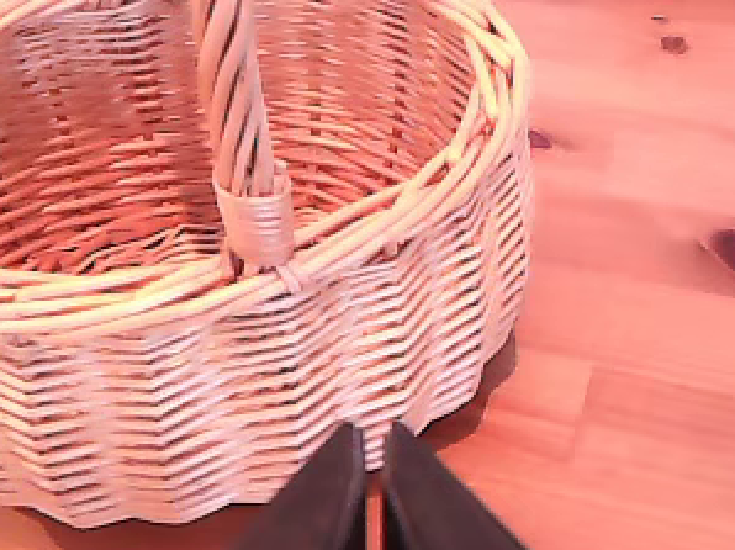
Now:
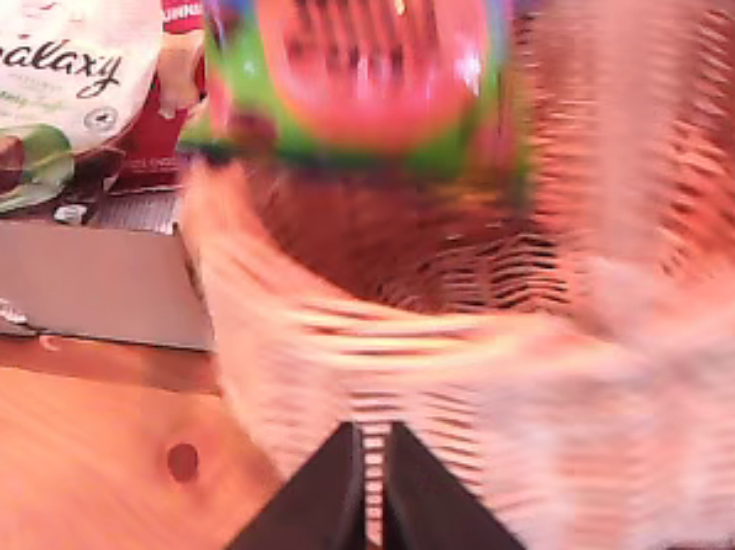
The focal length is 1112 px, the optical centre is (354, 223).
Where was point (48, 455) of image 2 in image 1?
out of view
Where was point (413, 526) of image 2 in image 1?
on the gripper
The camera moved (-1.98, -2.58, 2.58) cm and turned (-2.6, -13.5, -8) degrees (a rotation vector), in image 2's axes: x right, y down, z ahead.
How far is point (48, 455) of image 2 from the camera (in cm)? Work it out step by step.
In image 1: out of view, so can't triangulate
Depth by eye ≈ 40.1 cm
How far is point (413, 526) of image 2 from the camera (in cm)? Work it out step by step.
In image 1: it moves with the camera, so can't triangulate
Depth by eye ≈ 10.3 cm
